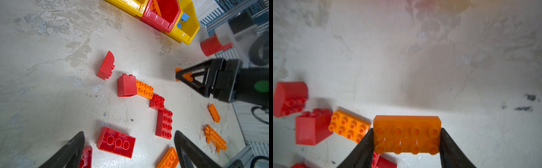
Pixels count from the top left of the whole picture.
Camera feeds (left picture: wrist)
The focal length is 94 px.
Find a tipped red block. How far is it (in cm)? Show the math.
Location: (126, 85)
Edges: (126, 74), (127, 96)
Apparent size = sqrt((127 - 126)**2 + (96 - 74)**2) = 22 px
Actual size ~ 4.4 cm
Depth = focal length * actual size / apparent size = 94 * 4.4 / 22 = 18.8 cm
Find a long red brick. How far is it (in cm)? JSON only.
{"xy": [164, 125], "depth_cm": 22.5}
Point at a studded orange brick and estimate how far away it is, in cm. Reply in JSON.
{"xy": [144, 89], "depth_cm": 24.0}
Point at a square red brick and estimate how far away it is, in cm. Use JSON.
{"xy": [157, 102], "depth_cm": 23.3}
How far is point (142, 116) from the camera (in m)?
0.23
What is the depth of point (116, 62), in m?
0.23
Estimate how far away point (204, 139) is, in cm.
32.3
